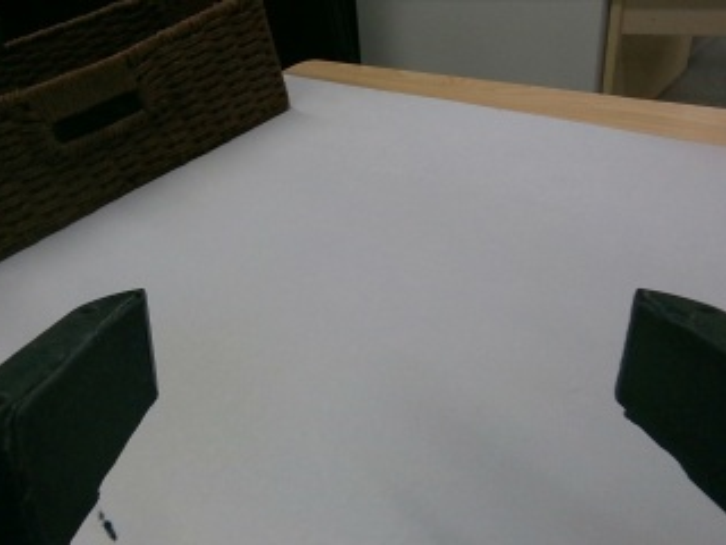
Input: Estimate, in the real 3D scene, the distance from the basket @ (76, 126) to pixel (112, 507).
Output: My estimate is 12.9 inches.
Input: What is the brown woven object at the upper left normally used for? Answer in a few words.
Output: Storing or carrying things
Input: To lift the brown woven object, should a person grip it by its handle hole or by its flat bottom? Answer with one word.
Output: Handle
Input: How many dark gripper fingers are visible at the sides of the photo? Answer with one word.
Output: Two
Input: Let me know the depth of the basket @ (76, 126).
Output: It's 15.8 inches away.
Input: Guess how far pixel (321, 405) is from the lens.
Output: Estimated at 8.9 inches.
